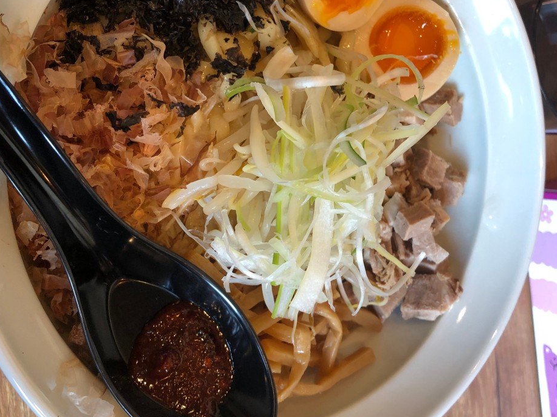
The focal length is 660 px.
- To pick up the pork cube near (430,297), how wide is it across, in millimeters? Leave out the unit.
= 20
